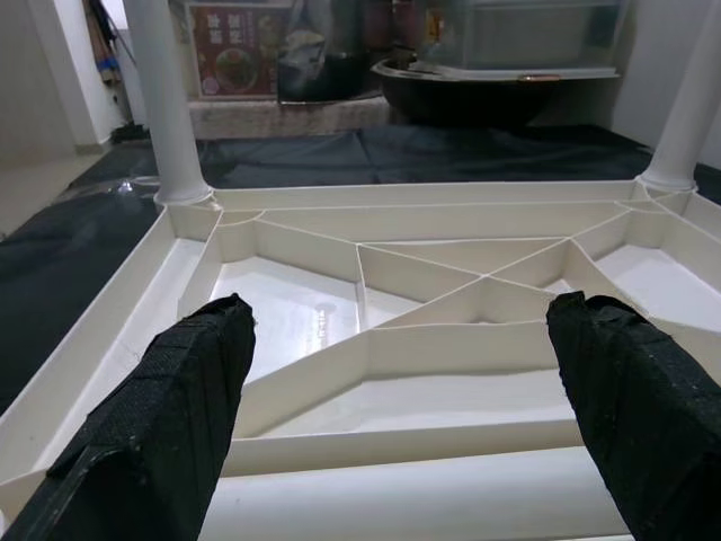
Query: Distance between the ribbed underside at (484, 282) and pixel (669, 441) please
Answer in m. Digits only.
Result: 0.210
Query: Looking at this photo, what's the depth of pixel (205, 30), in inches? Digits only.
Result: 38.1
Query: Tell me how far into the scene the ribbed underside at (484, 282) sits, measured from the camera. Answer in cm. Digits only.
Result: 27.3
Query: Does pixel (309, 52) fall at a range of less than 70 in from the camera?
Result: yes
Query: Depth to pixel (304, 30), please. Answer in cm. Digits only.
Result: 97.7
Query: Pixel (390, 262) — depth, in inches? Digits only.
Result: 11.8
